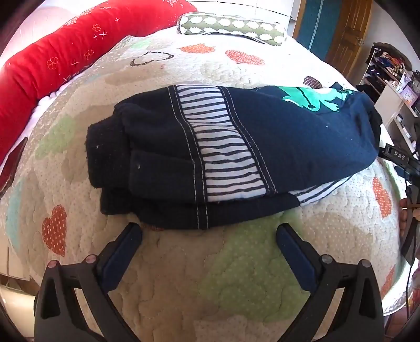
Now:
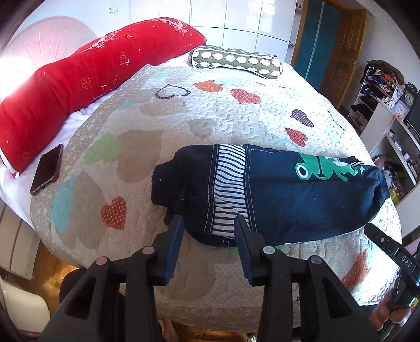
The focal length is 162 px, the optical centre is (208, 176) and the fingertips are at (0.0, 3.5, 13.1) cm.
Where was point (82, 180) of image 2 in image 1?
[29, 182]
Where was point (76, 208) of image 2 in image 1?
[22, 221]
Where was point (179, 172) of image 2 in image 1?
[124, 130]
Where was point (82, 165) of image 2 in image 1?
[32, 162]
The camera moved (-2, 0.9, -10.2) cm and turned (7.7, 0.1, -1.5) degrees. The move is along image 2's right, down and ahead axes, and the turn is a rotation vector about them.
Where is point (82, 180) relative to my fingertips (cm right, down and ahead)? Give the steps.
In image 1: (29, 182)
Lens distortion: too large to triangulate
Depth by eye ~ 20.8 cm
Right of the camera ~ -21.0 cm
Down from the camera ~ 0.5 cm
Offset = (right, down, depth) - fingertips = (-21.0, 0.5, 20.8) - (0.0, 3.5, 13.1) = (-21.0, -3.0, 7.7) cm
Between the fingers? no
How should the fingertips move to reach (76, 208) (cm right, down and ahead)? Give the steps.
In image 1: (22, 221)
Lens distortion: too large to triangulate
Depth by eye ~ 17.7 cm
Right of the camera ~ -19.7 cm
Down from the camera ~ 4.6 cm
Offset = (right, down, depth) - fingertips = (-19.7, 4.6, 17.7) - (0.0, 3.5, 13.1) = (-19.7, 1.1, 4.6) cm
Between the fingers? no
